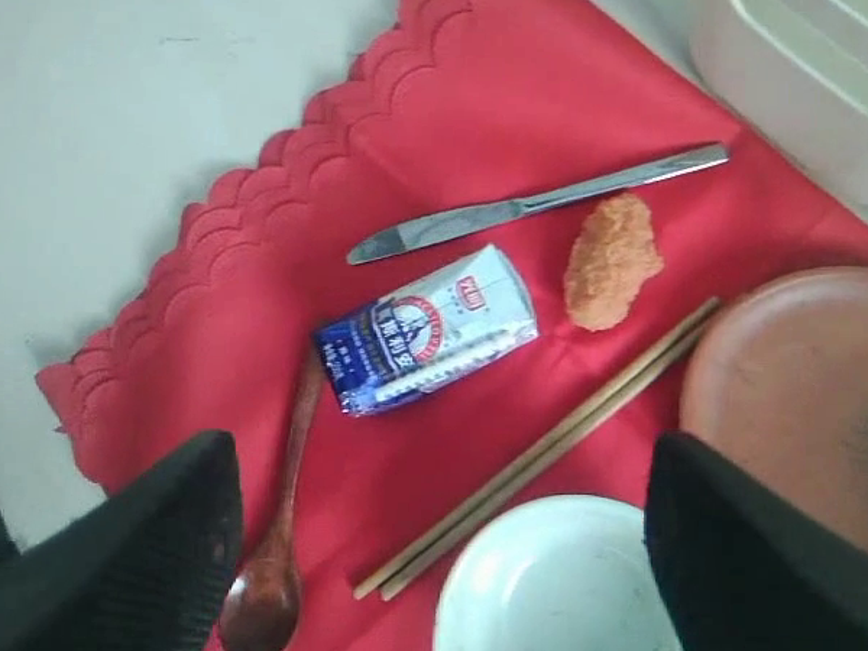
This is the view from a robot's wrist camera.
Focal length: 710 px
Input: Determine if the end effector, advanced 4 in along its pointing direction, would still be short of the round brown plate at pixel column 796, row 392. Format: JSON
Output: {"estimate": true}
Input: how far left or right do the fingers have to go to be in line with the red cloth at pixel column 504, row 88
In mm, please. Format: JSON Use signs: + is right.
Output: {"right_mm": 37}
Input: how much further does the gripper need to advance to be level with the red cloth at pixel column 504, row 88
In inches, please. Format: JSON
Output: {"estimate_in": 12.2}
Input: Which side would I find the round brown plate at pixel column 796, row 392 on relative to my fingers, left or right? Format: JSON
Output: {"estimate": "right"}
